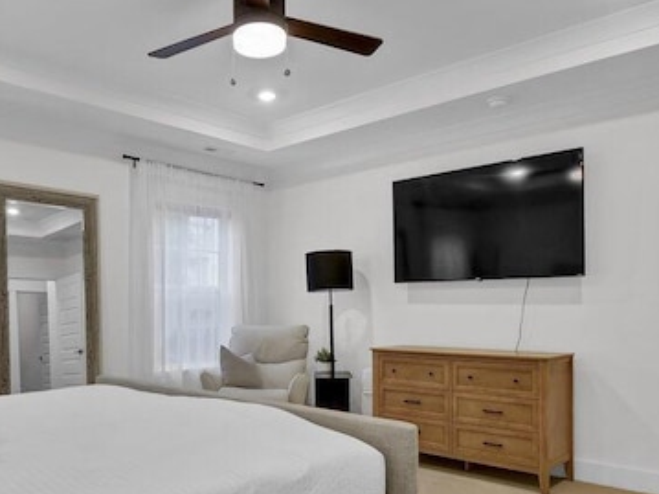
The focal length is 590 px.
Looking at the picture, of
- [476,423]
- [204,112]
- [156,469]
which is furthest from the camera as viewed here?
[204,112]

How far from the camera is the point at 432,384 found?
4.04 meters

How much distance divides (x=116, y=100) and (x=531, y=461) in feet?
11.8

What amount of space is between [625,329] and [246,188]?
3.36m

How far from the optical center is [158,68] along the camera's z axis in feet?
12.5

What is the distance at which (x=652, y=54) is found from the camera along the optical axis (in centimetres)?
343

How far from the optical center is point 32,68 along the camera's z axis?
11.8ft

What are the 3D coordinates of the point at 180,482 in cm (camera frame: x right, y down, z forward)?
(-35, 55, 129)

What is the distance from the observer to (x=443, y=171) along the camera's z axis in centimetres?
472

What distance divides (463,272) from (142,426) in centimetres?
304

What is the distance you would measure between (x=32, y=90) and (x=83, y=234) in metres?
1.12

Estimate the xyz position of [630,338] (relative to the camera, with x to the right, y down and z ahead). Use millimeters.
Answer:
(1861, 588, 3804)

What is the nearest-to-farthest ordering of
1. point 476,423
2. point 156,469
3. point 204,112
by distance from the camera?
point 156,469 < point 476,423 < point 204,112

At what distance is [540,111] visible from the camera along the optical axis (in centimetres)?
423

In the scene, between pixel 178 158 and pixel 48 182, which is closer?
pixel 48 182

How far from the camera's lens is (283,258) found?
5752mm

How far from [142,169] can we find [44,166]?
0.77 m

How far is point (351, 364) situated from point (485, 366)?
159 centimetres

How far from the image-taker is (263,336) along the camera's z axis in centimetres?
492

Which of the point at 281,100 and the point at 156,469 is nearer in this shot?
the point at 156,469

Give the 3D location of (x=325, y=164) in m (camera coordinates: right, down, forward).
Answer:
(-0.05, -0.74, 5.47)

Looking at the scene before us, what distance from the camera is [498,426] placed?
3.73m
